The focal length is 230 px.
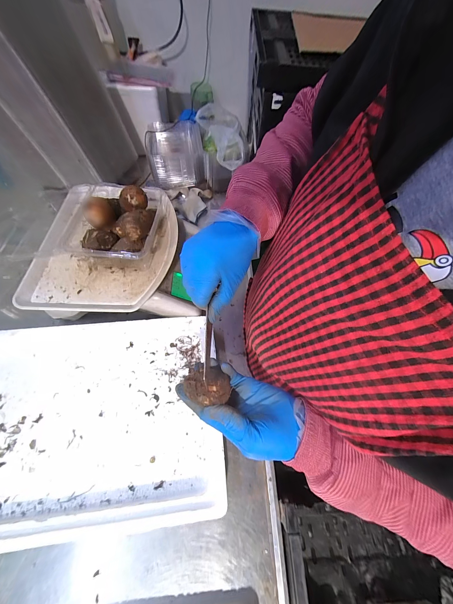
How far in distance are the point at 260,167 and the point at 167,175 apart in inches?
17.81

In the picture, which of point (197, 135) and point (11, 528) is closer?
point (11, 528)

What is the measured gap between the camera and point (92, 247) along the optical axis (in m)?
0.363

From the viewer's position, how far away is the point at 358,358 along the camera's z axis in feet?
0.523

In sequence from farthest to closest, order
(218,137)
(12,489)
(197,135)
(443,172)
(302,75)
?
(197,135) → (218,137) → (302,75) → (12,489) → (443,172)

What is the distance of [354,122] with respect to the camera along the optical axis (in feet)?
0.549

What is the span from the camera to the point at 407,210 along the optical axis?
0.143m

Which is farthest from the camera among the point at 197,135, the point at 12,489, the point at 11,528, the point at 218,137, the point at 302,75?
the point at 197,135

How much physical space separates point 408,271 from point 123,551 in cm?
48.1

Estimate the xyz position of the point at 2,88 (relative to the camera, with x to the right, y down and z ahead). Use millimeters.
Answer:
(-448, -428, 453)

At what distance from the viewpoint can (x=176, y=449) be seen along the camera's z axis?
0.362m

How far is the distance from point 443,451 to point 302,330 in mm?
110

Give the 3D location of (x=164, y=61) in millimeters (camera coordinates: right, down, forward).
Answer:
(-196, -770, 722)

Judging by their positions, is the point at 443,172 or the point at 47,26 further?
the point at 47,26

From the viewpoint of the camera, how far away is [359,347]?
0.159 m

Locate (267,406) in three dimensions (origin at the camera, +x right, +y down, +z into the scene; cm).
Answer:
(4.6, 11.6, 25.1)

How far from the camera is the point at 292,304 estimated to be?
207 mm

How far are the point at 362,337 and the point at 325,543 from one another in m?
0.596

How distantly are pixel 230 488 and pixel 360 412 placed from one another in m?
0.300

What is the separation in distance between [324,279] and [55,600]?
51.6 centimetres

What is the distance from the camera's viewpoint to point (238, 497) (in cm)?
34.9

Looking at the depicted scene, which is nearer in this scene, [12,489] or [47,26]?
[12,489]

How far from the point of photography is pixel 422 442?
0.133 metres
